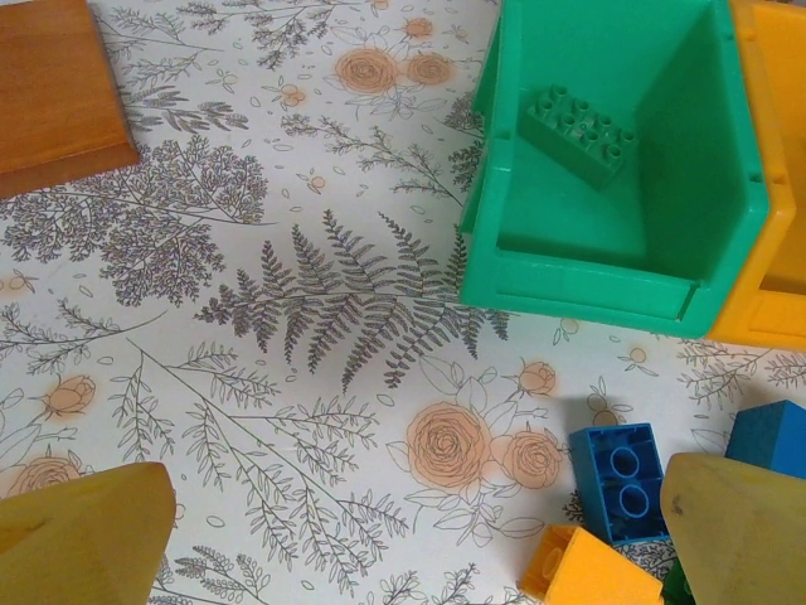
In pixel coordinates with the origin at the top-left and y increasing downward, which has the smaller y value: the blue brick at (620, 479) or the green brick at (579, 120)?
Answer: the green brick
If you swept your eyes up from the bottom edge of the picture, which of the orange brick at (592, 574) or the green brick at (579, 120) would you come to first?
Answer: the orange brick
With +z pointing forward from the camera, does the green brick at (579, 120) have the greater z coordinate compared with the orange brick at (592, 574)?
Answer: yes
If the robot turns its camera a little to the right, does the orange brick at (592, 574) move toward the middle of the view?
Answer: yes
